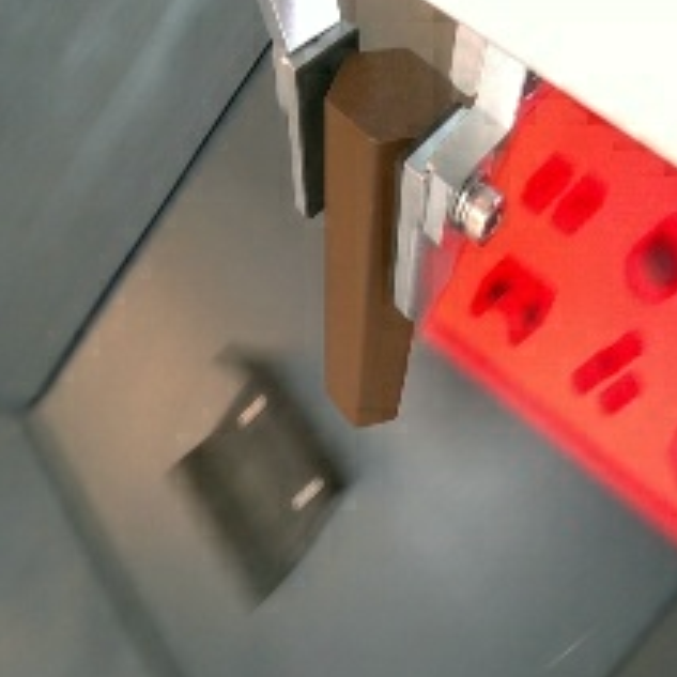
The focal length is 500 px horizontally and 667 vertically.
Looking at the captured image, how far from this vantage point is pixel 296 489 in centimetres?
44.1

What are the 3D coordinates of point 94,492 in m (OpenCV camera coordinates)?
(-0.249, 0.118, 0.513)

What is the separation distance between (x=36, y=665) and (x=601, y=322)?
1.678ft

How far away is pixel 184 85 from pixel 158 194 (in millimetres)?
85

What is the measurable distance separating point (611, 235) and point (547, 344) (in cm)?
7.2

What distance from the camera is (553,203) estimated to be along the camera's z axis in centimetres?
35.8

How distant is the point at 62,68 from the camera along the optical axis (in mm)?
451

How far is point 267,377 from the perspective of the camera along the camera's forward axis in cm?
46.0

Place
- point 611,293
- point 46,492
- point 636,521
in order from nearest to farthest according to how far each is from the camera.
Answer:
point 611,293, point 636,521, point 46,492

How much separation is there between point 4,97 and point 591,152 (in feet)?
1.619

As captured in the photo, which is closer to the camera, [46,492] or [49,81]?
[49,81]

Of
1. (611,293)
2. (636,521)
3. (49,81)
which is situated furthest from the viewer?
(49,81)

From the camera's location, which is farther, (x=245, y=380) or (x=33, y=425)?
(x=33, y=425)

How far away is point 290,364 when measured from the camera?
462mm

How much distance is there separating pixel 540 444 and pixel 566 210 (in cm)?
13.7

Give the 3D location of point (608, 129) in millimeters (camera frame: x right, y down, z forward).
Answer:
(193, -112, 351)

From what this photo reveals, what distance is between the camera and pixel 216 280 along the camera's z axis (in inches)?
19.32

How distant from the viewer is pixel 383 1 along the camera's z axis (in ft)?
1.488

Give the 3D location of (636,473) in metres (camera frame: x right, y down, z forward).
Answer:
(0.199, 0.068, 0.329)

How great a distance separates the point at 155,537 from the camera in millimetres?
488

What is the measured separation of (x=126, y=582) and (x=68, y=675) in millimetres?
72

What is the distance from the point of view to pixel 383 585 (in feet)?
1.378

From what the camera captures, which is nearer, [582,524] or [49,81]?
[582,524]
